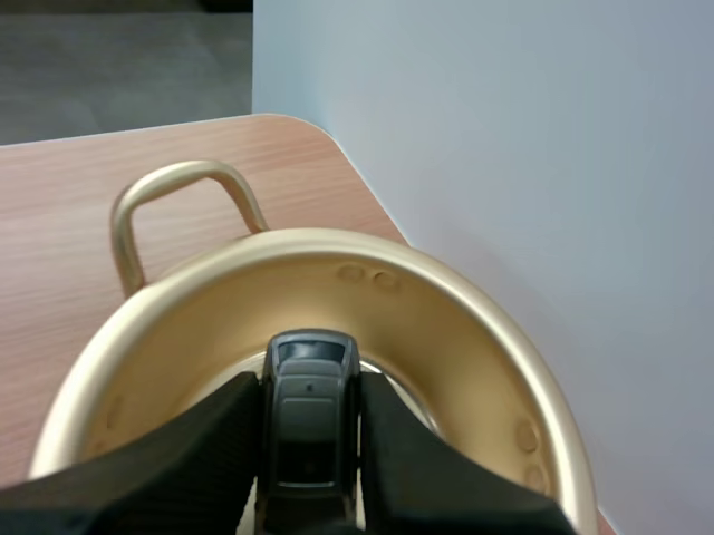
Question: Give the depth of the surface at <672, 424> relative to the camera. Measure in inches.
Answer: Looks like 6.4in.

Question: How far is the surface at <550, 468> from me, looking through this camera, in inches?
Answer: 5.4in, roughly.

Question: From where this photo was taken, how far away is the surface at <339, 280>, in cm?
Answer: 17.0cm.

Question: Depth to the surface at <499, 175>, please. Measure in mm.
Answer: Depth: 200mm.

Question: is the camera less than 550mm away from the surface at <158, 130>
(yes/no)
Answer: Yes

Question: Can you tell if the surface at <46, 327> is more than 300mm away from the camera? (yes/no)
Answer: No

